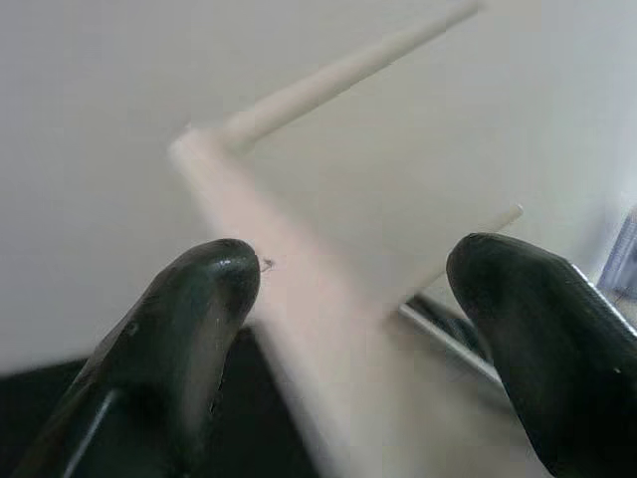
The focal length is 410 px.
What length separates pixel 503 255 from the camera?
8.2 cm

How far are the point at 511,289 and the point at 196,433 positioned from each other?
63 millimetres

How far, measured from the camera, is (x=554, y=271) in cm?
7.1

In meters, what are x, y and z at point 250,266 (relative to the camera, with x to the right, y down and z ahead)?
(-0.017, 0.007, 0.093)

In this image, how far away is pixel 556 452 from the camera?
65mm

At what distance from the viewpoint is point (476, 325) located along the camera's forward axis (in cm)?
8.9

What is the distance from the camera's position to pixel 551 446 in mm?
66

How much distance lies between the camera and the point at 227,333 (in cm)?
8.2

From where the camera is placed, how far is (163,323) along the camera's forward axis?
0.210 ft

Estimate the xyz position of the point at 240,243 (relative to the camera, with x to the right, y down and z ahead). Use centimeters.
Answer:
(-1.9, 0.1, 9.6)

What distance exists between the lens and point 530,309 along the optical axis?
7.2cm

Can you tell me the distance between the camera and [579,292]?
0.218ft

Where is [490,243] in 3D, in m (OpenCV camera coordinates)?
(0.037, 0.001, 0.088)

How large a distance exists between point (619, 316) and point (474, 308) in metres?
0.030
